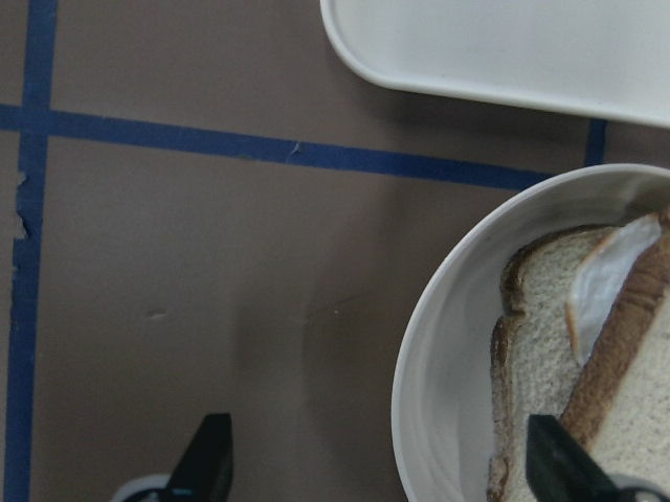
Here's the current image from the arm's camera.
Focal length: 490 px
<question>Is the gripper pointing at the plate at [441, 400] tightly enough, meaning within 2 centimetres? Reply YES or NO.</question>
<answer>NO.</answer>
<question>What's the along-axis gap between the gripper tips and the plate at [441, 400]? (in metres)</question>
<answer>0.056 metres.</answer>
